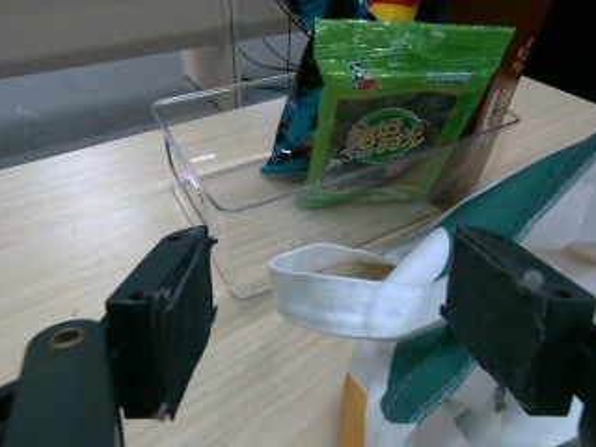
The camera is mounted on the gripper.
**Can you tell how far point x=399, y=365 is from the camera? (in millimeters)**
153

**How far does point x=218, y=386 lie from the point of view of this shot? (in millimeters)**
229

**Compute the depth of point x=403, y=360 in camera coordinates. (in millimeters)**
153

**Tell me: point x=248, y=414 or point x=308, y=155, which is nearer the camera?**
point x=248, y=414

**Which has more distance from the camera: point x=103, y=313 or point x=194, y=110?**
point x=194, y=110

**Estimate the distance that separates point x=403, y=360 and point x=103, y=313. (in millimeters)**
198

